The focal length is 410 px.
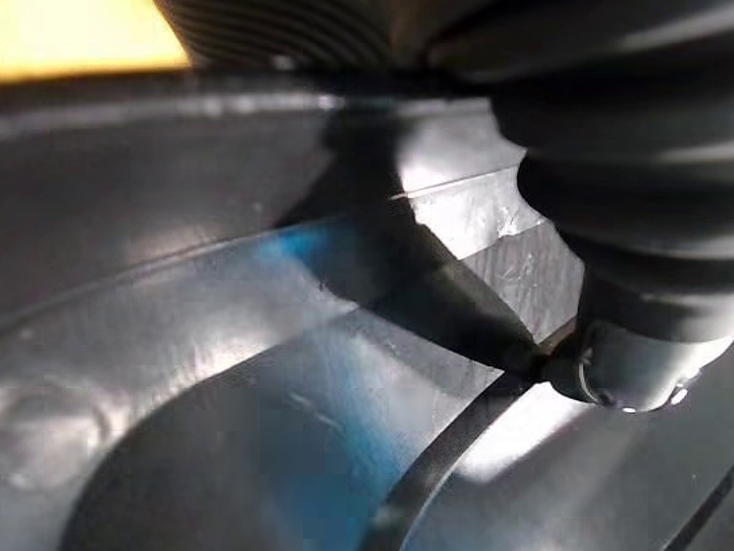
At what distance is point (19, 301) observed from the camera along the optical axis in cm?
11.1

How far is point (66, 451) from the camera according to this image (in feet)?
0.400

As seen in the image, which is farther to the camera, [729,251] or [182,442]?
[182,442]

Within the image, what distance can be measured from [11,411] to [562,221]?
0.489 feet

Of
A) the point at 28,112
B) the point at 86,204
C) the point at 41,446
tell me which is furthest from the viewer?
the point at 41,446

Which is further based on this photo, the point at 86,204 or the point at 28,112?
the point at 86,204

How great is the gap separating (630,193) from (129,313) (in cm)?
13.5

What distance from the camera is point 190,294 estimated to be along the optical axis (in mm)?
132

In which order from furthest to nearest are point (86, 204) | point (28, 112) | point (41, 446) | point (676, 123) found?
point (41, 446) → point (86, 204) → point (676, 123) → point (28, 112)

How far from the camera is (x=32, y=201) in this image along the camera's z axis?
0.082 metres

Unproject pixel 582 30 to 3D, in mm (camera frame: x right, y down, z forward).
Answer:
(36, -41, 68)

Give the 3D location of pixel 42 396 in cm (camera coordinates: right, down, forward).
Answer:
(-8.8, 3.3, 11.8)

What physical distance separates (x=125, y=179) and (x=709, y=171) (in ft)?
0.361

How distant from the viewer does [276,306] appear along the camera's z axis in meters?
0.138

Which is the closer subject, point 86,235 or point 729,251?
point 729,251

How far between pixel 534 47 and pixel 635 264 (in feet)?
0.170

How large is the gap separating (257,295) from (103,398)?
2.07 inches

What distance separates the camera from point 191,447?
135mm

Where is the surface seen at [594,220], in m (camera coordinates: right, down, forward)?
(0.050, -0.012, 0.087)

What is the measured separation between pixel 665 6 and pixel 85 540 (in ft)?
0.600

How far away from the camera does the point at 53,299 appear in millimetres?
117

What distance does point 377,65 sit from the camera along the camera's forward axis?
0.092m

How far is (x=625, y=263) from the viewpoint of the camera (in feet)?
0.299
